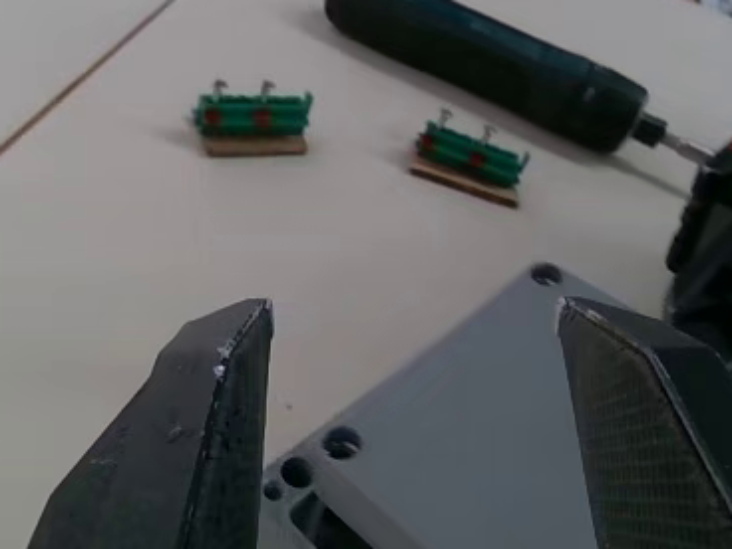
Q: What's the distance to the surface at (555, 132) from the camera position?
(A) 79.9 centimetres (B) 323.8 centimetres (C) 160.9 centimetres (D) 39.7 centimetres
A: D
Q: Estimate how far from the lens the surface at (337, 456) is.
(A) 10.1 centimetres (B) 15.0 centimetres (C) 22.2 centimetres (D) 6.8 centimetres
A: B
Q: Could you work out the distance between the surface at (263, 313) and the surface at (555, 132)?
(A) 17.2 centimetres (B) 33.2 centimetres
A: B
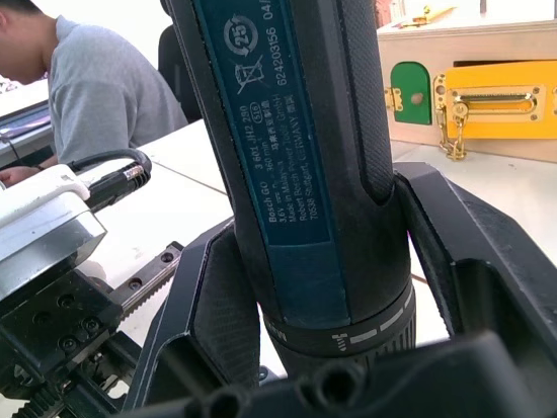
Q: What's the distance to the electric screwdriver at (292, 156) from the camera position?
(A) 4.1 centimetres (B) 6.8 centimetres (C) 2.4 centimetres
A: B
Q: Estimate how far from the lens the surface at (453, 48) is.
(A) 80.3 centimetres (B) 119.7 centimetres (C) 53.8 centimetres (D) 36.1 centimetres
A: D
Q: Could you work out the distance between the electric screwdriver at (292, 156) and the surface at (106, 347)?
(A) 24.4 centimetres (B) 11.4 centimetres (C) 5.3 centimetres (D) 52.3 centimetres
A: B
